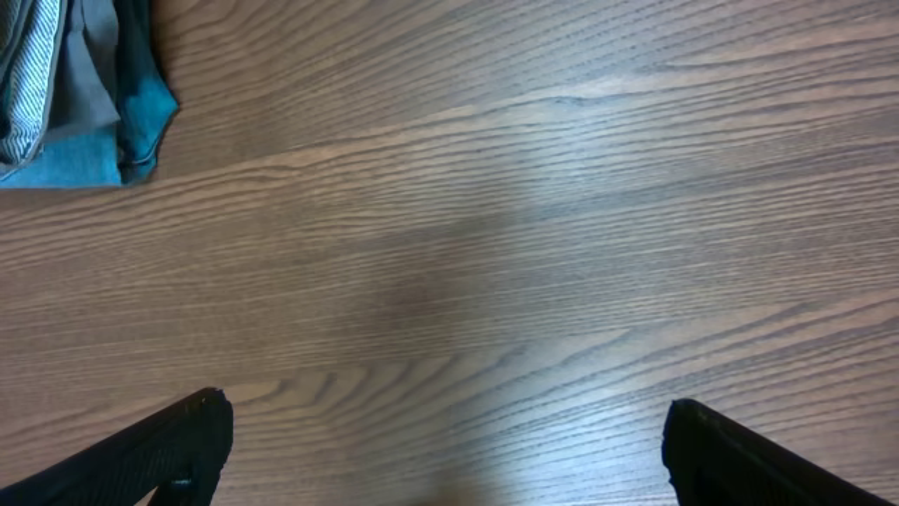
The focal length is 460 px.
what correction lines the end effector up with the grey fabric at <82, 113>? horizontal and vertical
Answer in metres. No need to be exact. 0.21 metres to the left and 0.03 metres up.
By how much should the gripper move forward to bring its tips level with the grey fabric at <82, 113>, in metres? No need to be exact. 0.20 metres.
